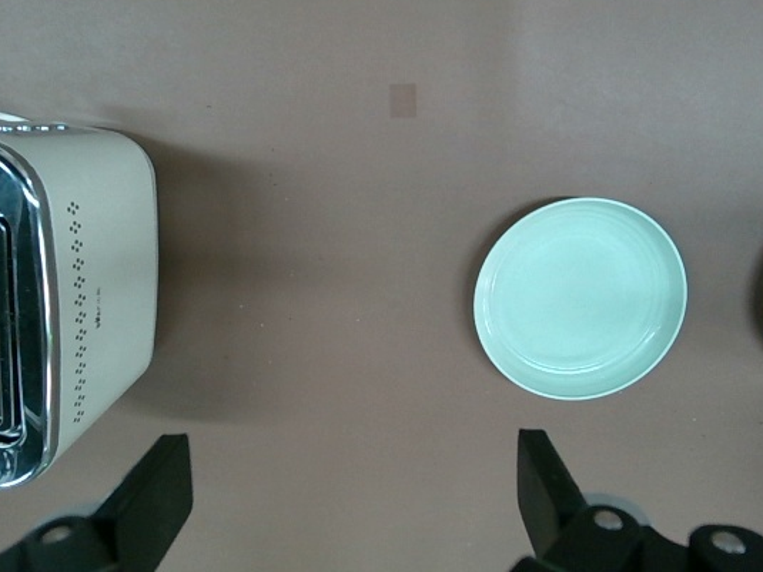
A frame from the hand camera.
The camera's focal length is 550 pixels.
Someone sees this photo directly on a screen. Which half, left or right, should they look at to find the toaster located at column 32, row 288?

Left

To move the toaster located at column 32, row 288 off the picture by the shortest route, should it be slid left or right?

Left

